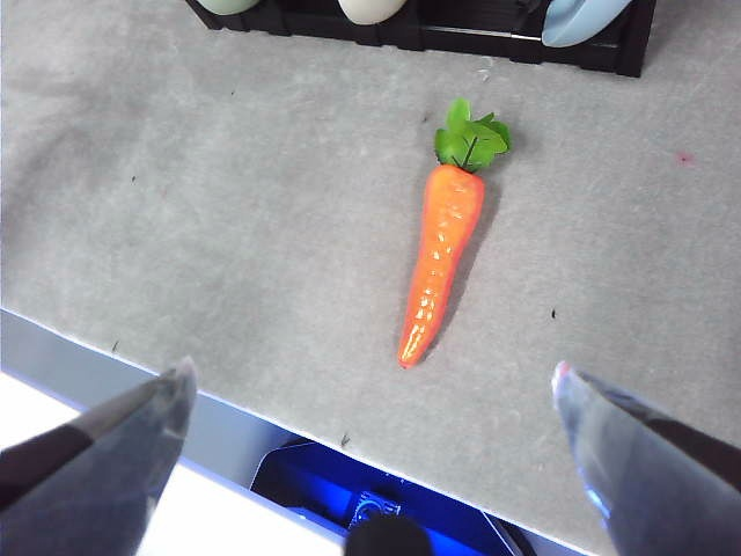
Prompt: The carrot located at (444, 258) — left of the gripper or not?
Response: No

Prompt: Would moving the gripper 40 cm in its pointing direction leave it still before the carrot located at (444, 258)?
Response: No

